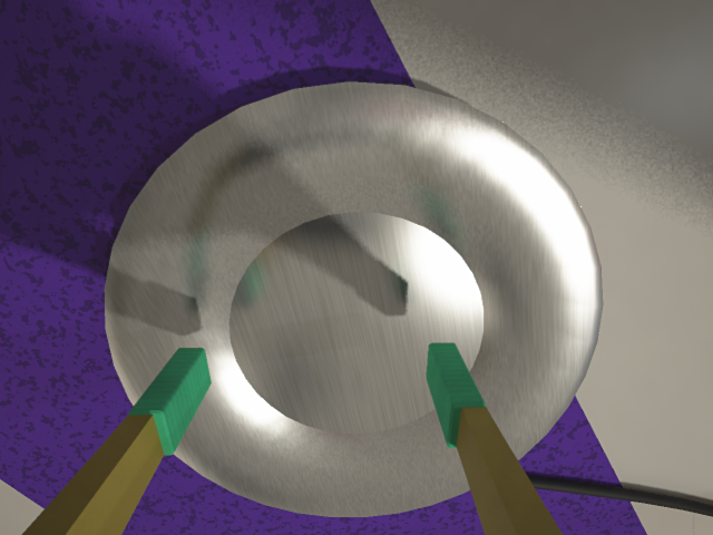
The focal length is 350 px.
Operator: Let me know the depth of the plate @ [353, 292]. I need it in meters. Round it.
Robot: around 0.13m
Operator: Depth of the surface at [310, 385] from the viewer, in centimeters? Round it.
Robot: around 14cm
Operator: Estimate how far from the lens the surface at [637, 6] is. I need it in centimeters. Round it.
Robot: around 10cm
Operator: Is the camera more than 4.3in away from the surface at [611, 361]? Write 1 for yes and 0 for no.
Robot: 1
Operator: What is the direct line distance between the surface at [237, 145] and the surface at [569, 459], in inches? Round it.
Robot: around 8in
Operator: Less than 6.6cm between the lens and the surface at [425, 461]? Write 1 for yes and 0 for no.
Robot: 0
